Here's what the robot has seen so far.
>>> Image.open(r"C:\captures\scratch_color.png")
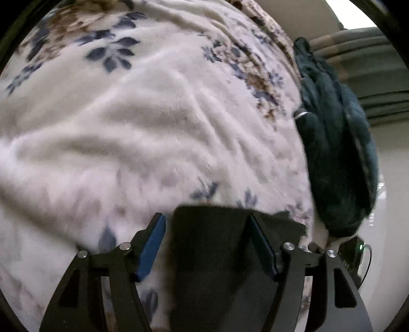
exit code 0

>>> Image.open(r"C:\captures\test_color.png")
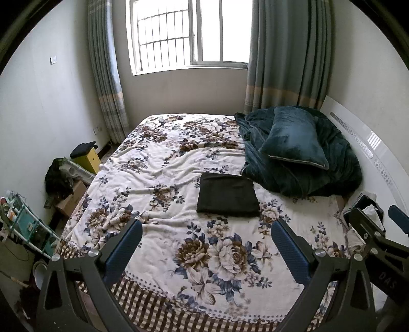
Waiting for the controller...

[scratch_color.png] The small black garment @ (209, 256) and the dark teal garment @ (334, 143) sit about 464 millimetres from each other.
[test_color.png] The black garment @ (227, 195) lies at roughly 782 millimetres from the camera.
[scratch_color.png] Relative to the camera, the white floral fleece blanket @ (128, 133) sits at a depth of 104 millimetres.
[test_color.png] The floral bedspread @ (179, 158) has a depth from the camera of 1011 millimetres.
